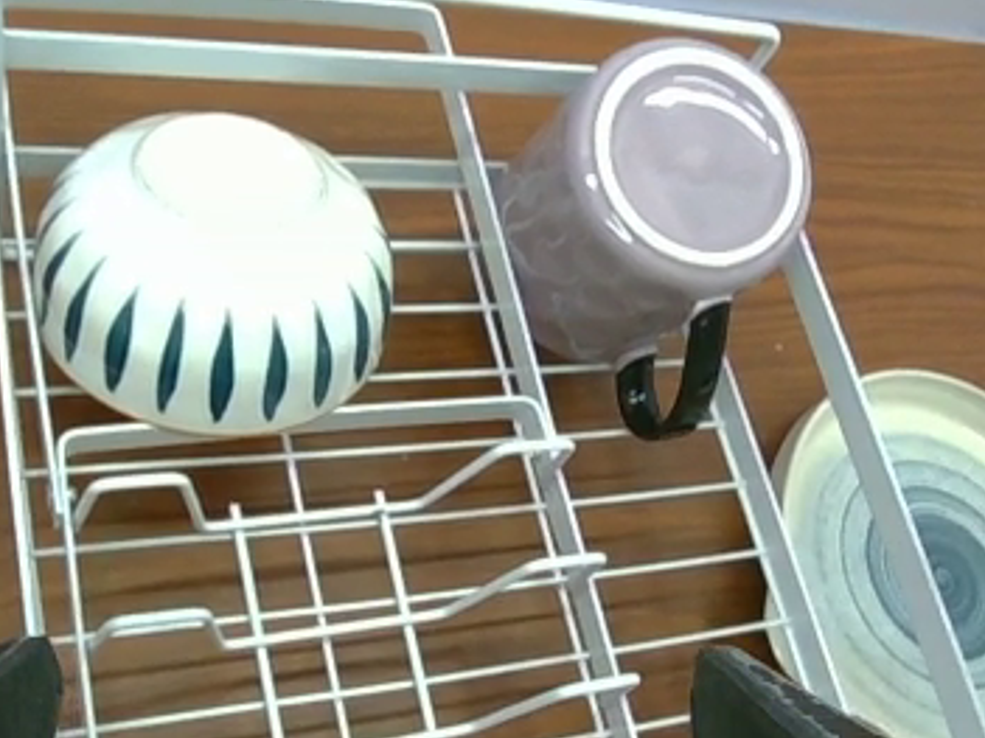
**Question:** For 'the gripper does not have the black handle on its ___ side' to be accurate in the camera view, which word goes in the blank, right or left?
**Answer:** Left

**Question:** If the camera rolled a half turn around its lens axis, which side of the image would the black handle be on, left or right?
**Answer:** Left

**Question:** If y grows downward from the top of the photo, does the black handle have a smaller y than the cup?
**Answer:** No

